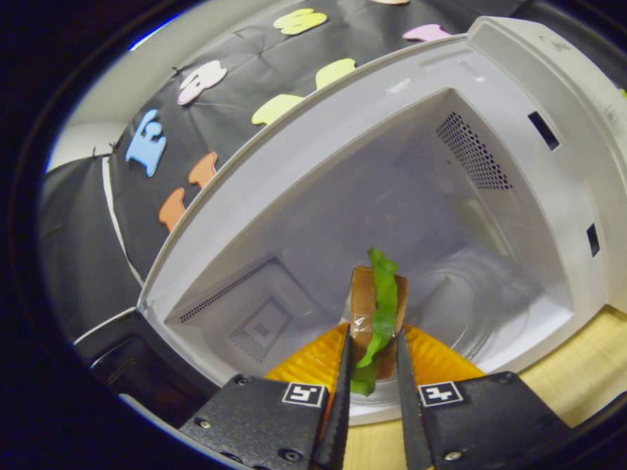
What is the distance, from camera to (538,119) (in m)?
0.051

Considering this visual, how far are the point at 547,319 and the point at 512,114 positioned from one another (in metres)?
0.170

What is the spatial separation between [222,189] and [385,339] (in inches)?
4.87

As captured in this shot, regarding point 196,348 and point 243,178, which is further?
point 196,348

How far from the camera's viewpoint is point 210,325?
202 mm

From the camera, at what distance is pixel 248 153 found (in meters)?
0.091

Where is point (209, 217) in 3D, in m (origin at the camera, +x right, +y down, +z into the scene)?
(-0.053, -0.010, 0.104)

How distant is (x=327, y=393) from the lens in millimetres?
64

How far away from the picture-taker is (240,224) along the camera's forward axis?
0.102m

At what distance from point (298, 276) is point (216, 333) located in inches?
7.73

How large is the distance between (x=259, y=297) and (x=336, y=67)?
0.647 metres

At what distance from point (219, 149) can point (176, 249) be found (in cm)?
58.0

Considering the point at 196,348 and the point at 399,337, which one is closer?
the point at 399,337

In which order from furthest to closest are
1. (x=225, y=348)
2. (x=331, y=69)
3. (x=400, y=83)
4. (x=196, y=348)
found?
(x=331, y=69) > (x=225, y=348) > (x=196, y=348) > (x=400, y=83)

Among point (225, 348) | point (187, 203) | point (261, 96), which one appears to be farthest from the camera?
point (187, 203)

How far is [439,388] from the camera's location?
2.05 inches

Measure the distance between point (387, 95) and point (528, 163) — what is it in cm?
7.6

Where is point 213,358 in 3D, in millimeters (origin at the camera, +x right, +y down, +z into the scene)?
(-102, 126, 163)

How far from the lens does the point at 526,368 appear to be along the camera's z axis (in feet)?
0.294

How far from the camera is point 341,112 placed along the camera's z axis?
0.257ft

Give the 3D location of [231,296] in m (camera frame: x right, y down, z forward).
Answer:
(-0.103, 0.081, 0.251)

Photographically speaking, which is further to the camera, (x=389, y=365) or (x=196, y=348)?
(x=196, y=348)

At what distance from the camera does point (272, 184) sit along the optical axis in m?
0.093
